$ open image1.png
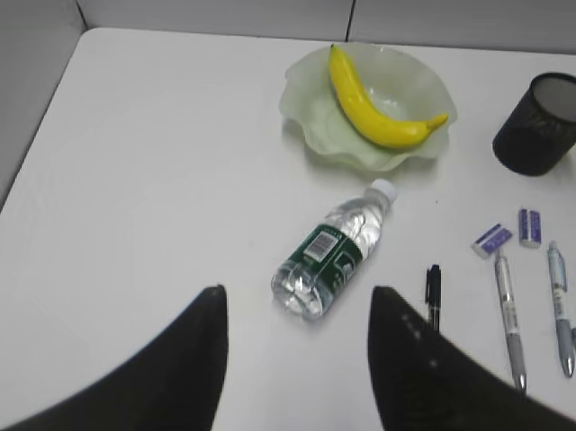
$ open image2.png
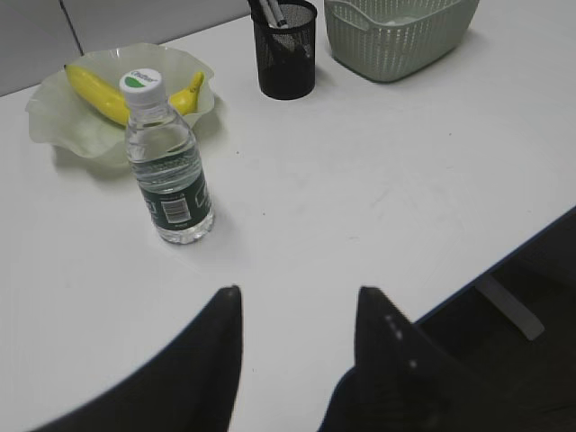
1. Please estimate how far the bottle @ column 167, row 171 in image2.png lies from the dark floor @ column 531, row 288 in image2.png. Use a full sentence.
The estimated distance from the dark floor @ column 531, row 288 in image2.png to the bottle @ column 167, row 171 in image2.png is 99.1 centimetres.
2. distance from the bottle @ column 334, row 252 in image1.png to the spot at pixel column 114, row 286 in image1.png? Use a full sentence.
The distance separating the bottle @ column 334, row 252 in image1.png and the spot at pixel column 114, row 286 in image1.png is roughly 22.4 centimetres.
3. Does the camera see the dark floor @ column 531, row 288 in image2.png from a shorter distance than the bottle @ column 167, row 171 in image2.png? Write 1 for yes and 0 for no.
0
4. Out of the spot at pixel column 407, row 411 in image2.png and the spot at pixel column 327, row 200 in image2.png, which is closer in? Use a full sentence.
Of the spot at pixel column 407, row 411 in image2.png and the spot at pixel column 327, row 200 in image2.png, the shallower in depth is the spot at pixel column 407, row 411 in image2.png.
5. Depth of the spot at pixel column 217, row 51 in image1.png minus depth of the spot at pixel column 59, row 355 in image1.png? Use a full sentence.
The distance from the camera to the spot at pixel column 217, row 51 in image1.png exceeds that to the spot at pixel column 59, row 355 in image1.png by 24.9 centimetres.
